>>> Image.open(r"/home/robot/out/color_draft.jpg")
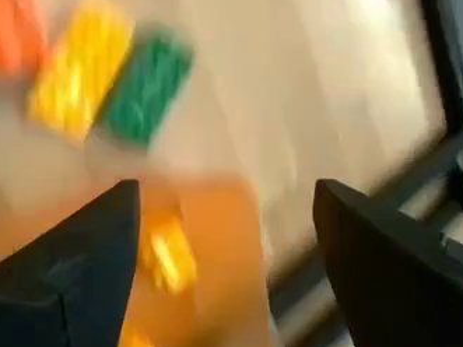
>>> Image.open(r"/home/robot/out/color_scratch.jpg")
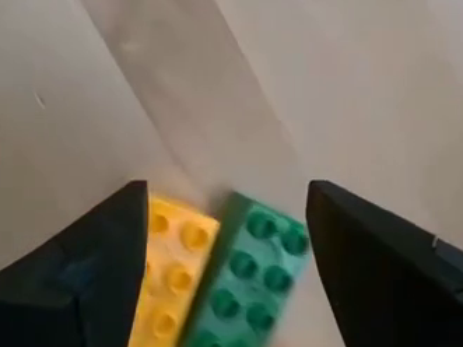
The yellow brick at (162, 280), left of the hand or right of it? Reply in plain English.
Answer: To reach the yellow brick at (162, 280), the hand has to go left.
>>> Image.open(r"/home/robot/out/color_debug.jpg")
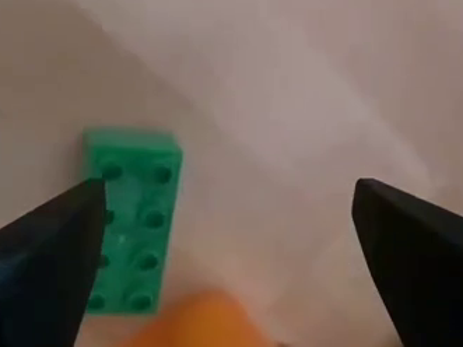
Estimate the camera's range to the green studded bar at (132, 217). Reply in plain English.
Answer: In this image, the depth of the green studded bar at (132, 217) is roughly 151 mm.
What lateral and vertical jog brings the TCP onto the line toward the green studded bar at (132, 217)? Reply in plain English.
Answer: Aiming the tool tip at the green studded bar at (132, 217) without moving forward requires 30 mm to the left and 26 mm down.
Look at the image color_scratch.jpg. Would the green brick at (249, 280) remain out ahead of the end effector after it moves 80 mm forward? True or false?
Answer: False
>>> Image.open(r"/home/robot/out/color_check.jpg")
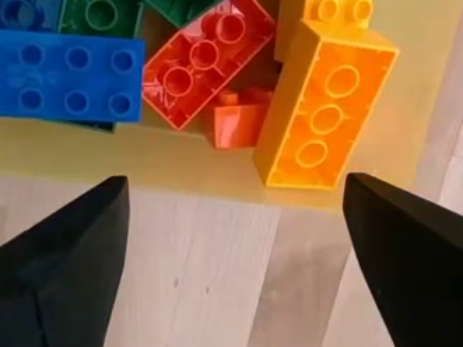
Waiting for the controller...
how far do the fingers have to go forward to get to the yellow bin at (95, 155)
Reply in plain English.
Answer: Along the gripper's pointing direction, the yellow bin at (95, 155) lies ahead of the fingertips by 106 mm.
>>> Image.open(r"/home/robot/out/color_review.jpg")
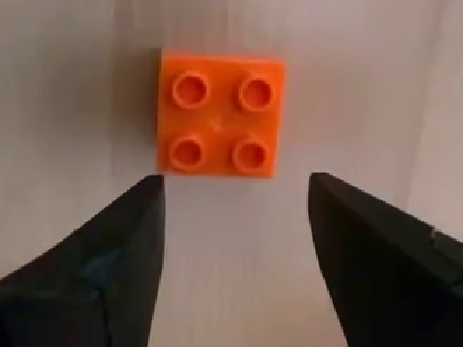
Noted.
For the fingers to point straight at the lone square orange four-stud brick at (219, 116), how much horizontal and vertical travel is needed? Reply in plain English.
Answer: To face the lone square orange four-stud brick at (219, 116) head-on, the hand should translate 3 mm to the left and 18 mm up.
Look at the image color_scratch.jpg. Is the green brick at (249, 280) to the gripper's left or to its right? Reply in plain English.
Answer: Relative to my fingers, the green brick at (249, 280) is on my right.
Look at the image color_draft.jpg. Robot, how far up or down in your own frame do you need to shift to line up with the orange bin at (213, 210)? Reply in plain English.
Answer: The TCP, moving up or down in the tool frame to center on the orange bin at (213, 210), needs to go 80 mm down.
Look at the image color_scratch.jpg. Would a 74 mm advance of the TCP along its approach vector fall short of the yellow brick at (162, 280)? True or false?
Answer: False
